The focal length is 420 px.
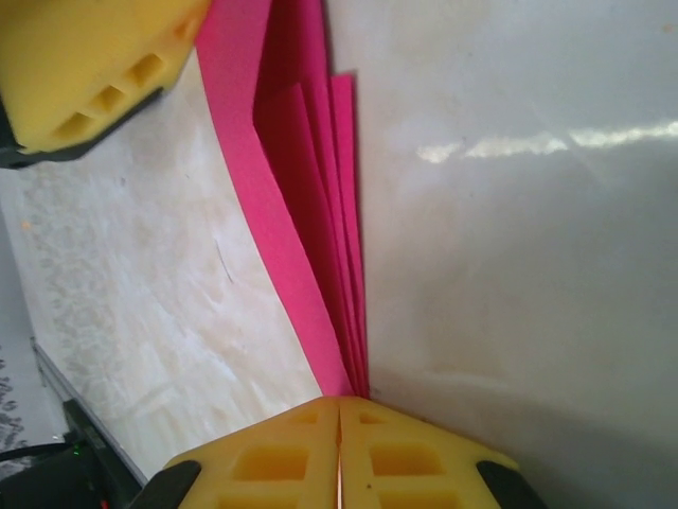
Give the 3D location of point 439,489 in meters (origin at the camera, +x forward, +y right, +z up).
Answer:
(0.057, 0.014, -0.032)

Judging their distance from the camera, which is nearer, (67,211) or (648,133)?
(648,133)

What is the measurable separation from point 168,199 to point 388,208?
9.1cm

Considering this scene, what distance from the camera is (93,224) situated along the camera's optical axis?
0.675ft

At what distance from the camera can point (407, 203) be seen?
0.229 feet

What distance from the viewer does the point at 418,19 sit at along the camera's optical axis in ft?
0.202

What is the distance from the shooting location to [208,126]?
109 millimetres

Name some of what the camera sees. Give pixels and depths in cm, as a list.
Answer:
- folded layers [307, 212]: 8.3 cm

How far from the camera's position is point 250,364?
11.9 cm

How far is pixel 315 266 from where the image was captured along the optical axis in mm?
86

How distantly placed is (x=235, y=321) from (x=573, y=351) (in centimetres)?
9.0

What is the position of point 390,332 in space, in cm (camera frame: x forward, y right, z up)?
(7.9, 1.0, -1.4)

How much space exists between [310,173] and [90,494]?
1.134 ft

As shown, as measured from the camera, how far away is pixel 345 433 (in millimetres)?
72

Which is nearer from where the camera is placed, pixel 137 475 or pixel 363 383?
pixel 363 383

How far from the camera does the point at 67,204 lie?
0.774 feet

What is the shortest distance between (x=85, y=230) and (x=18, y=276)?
1.282 feet

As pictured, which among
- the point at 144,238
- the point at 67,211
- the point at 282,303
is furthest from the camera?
the point at 67,211
